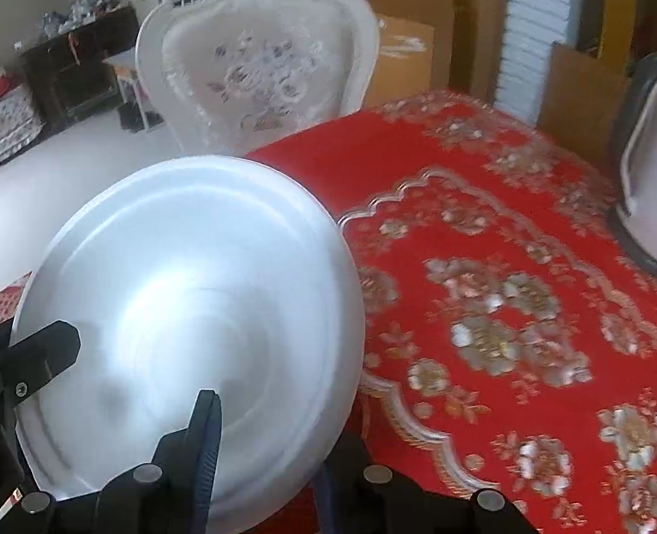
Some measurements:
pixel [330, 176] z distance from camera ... 0.420 m
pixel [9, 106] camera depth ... 1.941 m
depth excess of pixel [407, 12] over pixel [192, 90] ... 0.232 m
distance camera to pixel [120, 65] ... 1.937 m
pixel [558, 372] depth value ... 0.257 m
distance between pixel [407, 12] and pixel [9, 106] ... 2.836 m
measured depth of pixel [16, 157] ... 2.171 m
